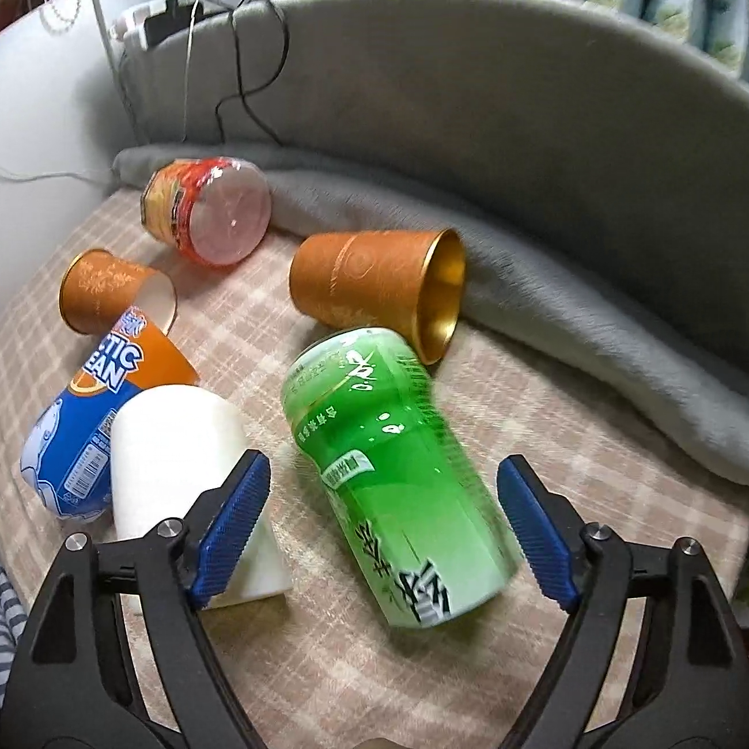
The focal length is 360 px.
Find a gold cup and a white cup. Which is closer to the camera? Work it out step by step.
Gold cup: at (401, 282), depth: about 15.3 cm
White cup: at (177, 438), depth: about 11.9 cm
Compare the depths: 11.9 < 15.3
Answer: white cup
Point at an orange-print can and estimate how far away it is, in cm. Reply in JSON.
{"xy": [152, 357], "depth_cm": 15.4}
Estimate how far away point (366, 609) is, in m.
0.136
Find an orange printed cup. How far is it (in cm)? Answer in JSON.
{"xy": [101, 284], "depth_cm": 18.2}
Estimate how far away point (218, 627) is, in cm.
12.8
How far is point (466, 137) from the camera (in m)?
0.176
